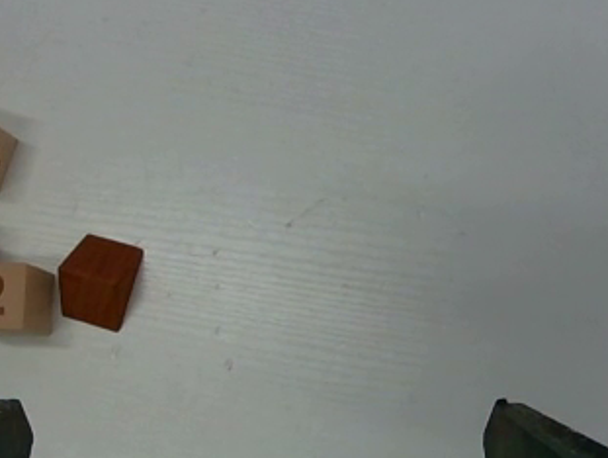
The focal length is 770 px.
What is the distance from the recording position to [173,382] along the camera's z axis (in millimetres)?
337

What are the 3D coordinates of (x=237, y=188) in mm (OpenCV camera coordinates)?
(-30, -18, 353)

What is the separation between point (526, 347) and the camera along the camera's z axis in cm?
32.7

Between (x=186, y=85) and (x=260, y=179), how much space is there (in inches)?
2.29

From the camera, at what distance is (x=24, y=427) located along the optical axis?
143 mm

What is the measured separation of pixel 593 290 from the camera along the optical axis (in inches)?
12.99

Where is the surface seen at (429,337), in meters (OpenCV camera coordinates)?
(0.053, 0.047, 0.332)

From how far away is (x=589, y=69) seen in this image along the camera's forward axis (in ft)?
1.148

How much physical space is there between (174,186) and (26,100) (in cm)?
8.7

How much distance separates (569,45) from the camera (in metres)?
0.353

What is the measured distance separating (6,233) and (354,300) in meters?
0.167

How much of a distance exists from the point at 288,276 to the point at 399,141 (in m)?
0.077

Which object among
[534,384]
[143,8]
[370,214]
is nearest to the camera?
[534,384]

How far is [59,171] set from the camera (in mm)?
362

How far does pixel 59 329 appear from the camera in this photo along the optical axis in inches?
13.64

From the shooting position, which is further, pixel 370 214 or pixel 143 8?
pixel 143 8

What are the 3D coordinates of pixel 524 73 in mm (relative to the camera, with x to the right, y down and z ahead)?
(96, -67, 352)

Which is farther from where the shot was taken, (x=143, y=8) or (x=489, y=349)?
(x=143, y=8)

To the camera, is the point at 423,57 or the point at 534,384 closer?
the point at 534,384

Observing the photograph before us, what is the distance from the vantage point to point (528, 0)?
359mm

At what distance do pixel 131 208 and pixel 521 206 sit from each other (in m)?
0.173

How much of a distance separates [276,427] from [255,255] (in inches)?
3.02

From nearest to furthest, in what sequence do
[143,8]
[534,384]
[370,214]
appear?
[534,384], [370,214], [143,8]
